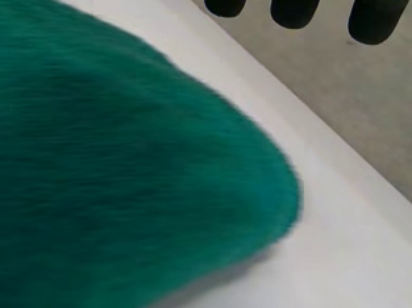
Input: Tell me how far into the scene the surface at 341,82 sits, measured from the camera. Measure in meters. No need to be exact. Just the number.
Output: 0.75
Input: Which lies at the greater depth: the surface at 174,21 or the surface at 311,200?
Output: surface at 174,21
Input: Report the depth value at the surface at 309,248. Measure in meters. No need to be exact. Just the number.
Output: 0.35
Input: what is distance of the surface at 407,54 to the camera
Measure in meters. No need to be exact. Just the number.
Output: 0.71
